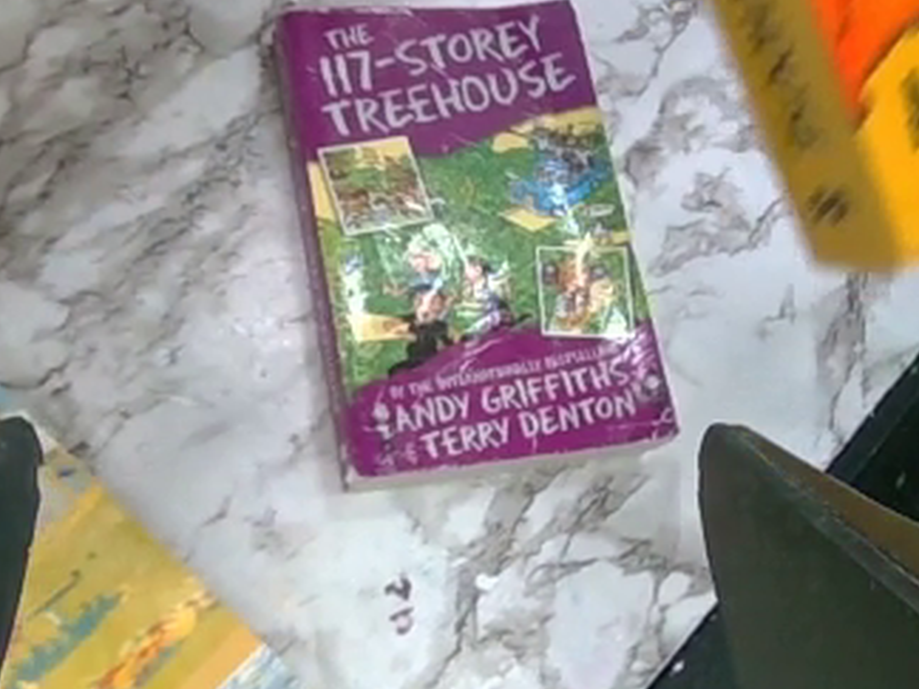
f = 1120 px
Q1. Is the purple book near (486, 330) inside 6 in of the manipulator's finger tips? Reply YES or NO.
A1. NO

